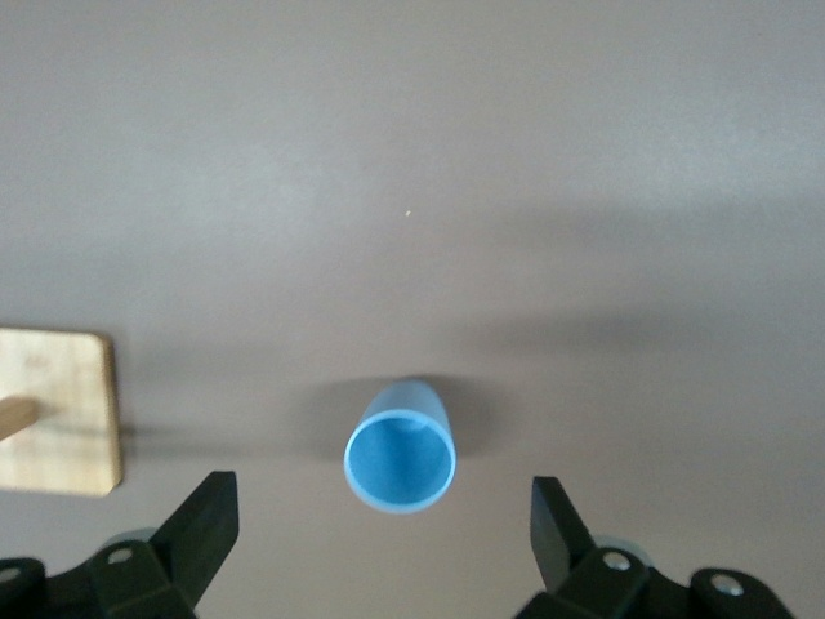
1. Determine how far the end effector tips are from the light-blue cup. Measure in centimetres.
27.4 centimeters
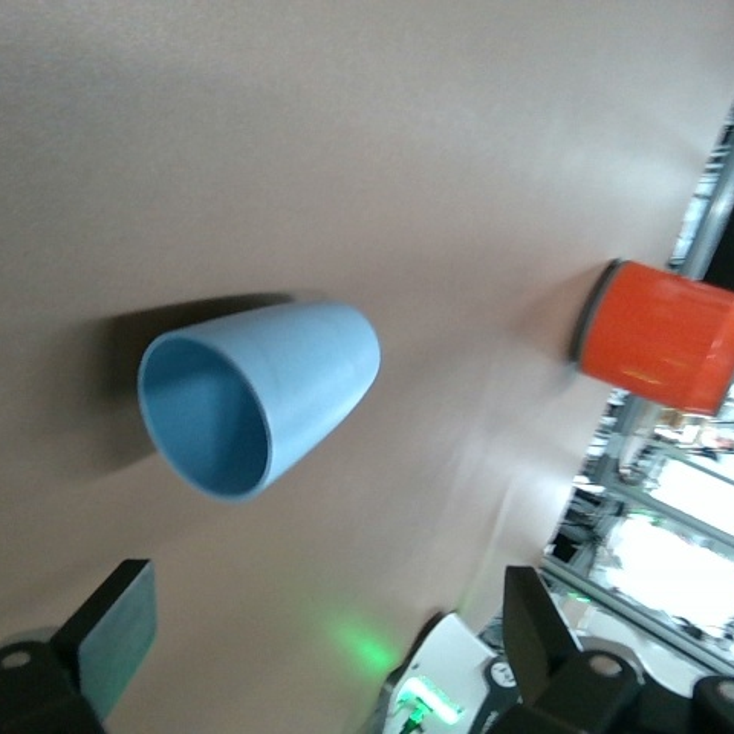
2. Determine how far the end effector tips are from the light-blue cup. Measure in centimetres.
14.3 centimeters
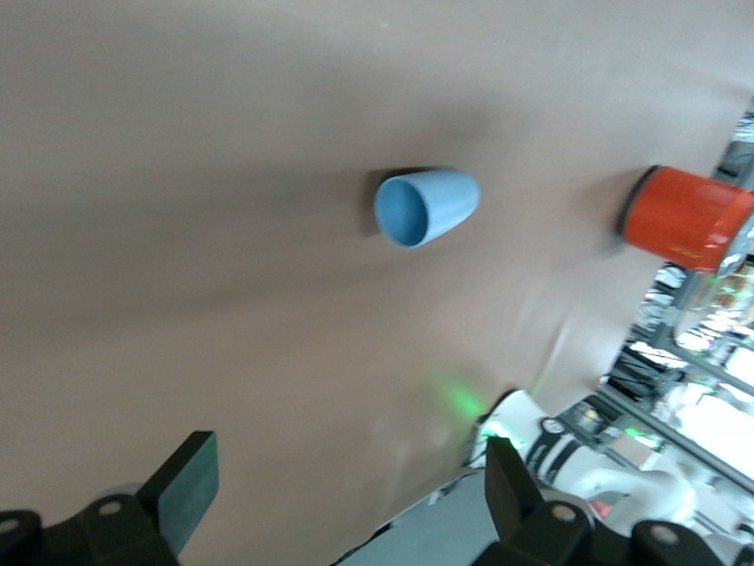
3. Determine how far the end effector tips are from the light-blue cup. Measure in centimetres.
37.5 centimeters
